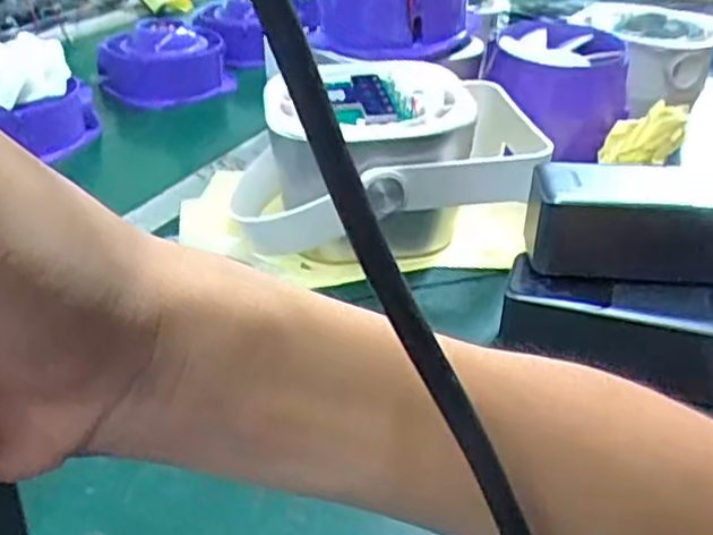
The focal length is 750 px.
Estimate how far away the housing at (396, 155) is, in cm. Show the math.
Opposite edges: (254, 161), (549, 161)
Actual span ≈ 22.1 cm
Span in the image = 549 − 254 = 295 px
Distance from the camera = focal length × actual span / span in the image = 750 × 22.1 / 295 = 56.2 cm
